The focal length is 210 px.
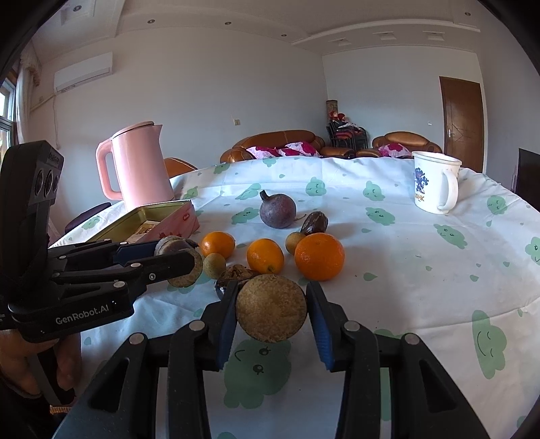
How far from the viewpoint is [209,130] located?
8.282 ft

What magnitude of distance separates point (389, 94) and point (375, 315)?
14.783 ft

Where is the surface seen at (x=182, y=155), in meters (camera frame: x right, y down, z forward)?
(-1.171, -1.007, 2.381)

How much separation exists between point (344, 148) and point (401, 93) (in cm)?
176.2

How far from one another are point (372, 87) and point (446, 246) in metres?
4.526

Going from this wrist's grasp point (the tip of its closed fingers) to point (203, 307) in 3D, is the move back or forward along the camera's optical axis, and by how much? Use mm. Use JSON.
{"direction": "forward", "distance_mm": 46}

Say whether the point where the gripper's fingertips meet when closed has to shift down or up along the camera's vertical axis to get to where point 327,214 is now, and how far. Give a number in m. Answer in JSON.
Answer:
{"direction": "up", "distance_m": 0.065}

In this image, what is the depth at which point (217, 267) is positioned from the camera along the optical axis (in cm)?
20.4

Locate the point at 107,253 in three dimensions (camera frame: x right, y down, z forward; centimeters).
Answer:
(-14.3, 1.8, 13.7)

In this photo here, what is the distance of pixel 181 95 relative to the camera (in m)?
2.092

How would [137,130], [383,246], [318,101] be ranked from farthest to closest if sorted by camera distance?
1. [318,101]
2. [137,130]
3. [383,246]

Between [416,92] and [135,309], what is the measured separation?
4568 mm

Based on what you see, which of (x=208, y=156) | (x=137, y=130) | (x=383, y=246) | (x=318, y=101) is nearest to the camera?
(x=383, y=246)

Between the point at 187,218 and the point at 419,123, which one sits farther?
the point at 419,123

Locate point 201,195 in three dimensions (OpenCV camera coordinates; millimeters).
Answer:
(-180, -94, 501)

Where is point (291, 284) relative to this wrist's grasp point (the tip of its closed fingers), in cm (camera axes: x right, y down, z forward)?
(0.9, -1.0, -2.6)

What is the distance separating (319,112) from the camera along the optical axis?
3.863m

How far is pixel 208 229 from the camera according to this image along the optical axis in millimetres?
323

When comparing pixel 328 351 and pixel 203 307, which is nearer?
pixel 328 351

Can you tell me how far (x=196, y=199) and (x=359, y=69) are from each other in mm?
4677

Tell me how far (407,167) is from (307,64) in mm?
4513

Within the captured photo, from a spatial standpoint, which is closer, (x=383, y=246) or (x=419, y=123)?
(x=383, y=246)

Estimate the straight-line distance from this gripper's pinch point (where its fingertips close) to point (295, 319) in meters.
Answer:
0.035

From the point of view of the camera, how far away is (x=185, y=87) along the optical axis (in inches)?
81.90

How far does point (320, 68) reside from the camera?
3535mm

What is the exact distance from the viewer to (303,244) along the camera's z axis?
19.3cm

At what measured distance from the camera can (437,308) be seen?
126 mm
